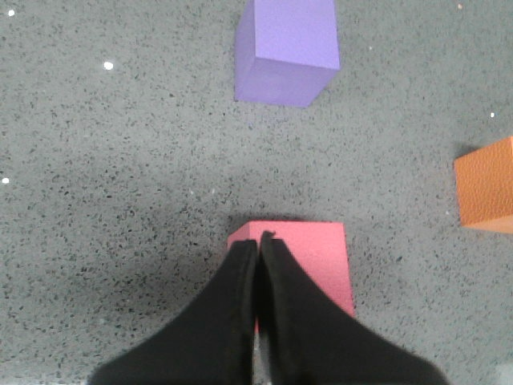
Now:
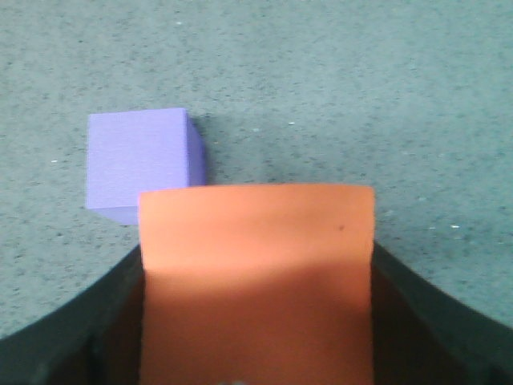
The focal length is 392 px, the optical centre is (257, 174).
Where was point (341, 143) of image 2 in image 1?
[407, 71]
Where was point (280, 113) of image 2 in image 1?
[362, 37]
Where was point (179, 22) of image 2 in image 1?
out of view
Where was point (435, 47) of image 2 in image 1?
[465, 19]
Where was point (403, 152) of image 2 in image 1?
[448, 87]
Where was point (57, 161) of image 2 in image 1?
[167, 29]
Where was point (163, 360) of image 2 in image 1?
out of view
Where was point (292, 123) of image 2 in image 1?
[371, 47]
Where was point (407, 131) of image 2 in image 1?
[450, 72]
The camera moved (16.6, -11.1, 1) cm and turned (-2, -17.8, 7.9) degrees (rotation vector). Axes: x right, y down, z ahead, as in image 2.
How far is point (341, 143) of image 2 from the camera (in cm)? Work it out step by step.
Same point in image 1: (407, 71)
Lens distortion: small
Corrected for the turn = (407, 71) rotated by (2, 17.8, -7.9) degrees = (552, 2)
Disparity in x = 552 - 341 = 211 px
Pixels from centre = 552 - 257 = 295 px
Depth = (focal length * move right - pixels from centre * move ahead) / disparity = (392 * 16.6 - 295 * 1) / 211 = (6507.2 - 295) / 211 = 6212.2 / 211 = 29.4 cm
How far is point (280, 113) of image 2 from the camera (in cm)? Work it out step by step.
Same point in image 1: (362, 37)
Lens distortion: small
Corrected for the turn = (362, 37) rotated by (2, 17.8, -7.9) degrees = (486, -24)
Disparity in x = 486 - 280 = 206 px
Pixels from centre = 486 - 257 = 229 px
Depth = (focal length * move right - pixels from centre * move ahead) / disparity = (392 * 16.6 - 229 * 1) / 206 = (6507.2 - 229) / 206 = 6278.2 / 206 = 30.5 cm
